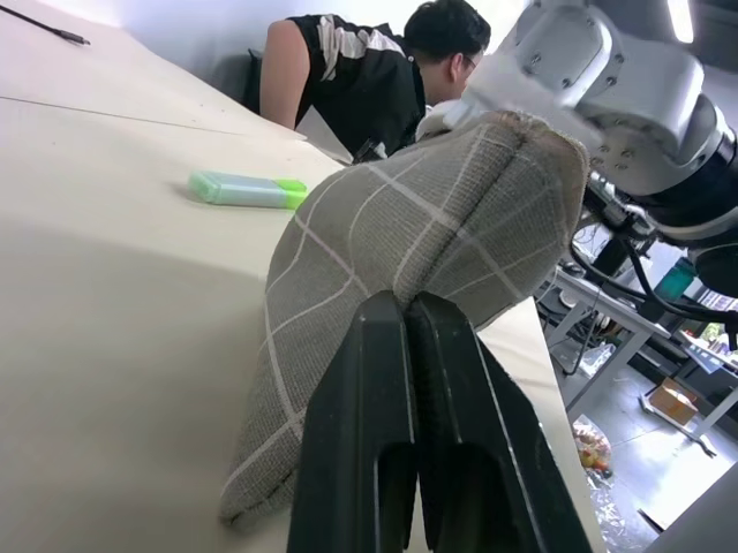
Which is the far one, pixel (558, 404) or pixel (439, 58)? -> pixel (439, 58)
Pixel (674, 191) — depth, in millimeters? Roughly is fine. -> 242 mm
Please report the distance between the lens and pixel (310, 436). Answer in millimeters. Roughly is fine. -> 61 mm
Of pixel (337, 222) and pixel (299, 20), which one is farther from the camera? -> pixel (299, 20)
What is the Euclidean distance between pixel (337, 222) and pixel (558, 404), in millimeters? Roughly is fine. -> 257 mm
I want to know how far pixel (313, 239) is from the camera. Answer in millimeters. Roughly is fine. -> 155 mm
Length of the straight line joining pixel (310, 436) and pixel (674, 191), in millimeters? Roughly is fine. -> 259 mm
